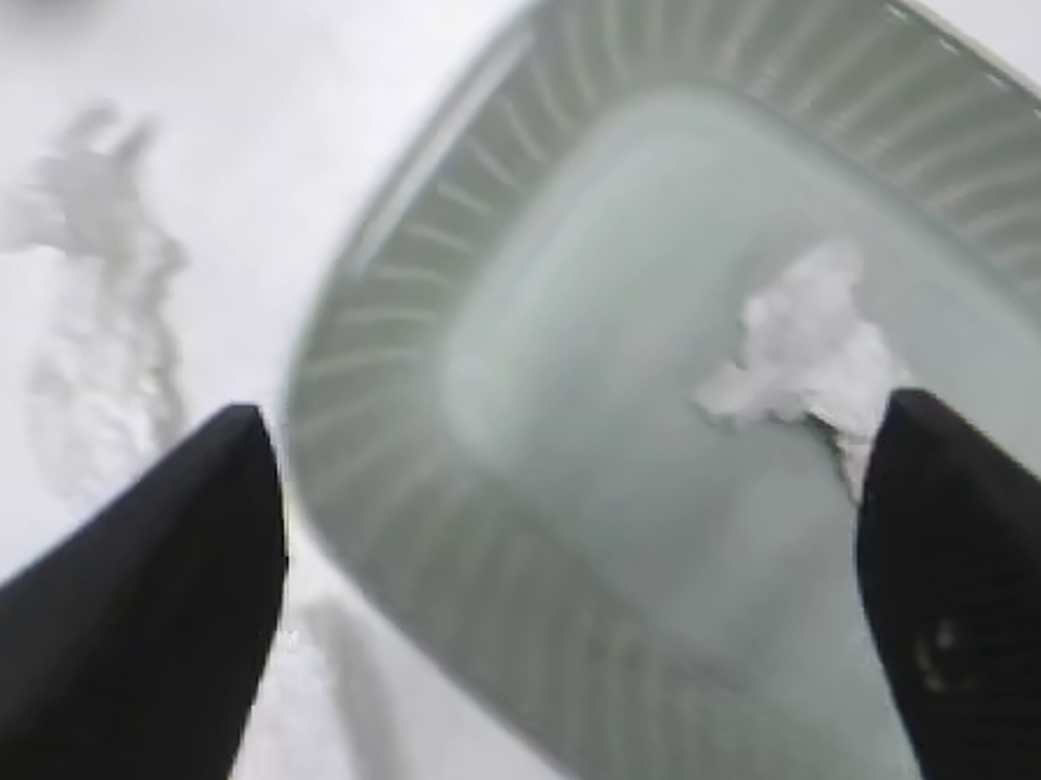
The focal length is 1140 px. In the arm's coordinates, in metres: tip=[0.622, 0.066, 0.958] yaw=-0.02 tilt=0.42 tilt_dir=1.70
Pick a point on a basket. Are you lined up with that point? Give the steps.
Basket: at (425, 480)
Going straight down, the gripper lands at: (613, 345)
Error right in the image ≈ -0.044 m
Error up in the image ≈ -0.030 m
Image right, in the arm's axes = (cos(yaw), sin(yaw)) = (cos(-0.02), sin(-0.02)) = (1.000, -0.020)
Image up, in the arm's axes = (-sin(yaw), cos(yaw)) = (0.020, 1.000)
Move = error right × image right + error up × image up = -0.044 × (1.000, -0.020) + (-0.030) × (0.020, 1.000) = (-0.045, -0.029) m
Target = tip + move = (0.622, 0.066) + (-0.045, -0.029) = (0.577, 0.037) m
Length of the move = √((-0.045)² + (-0.029)²) = 0.054 m
Lined up (within 0.02 m)? 0.054 ≥ 0.02, so no
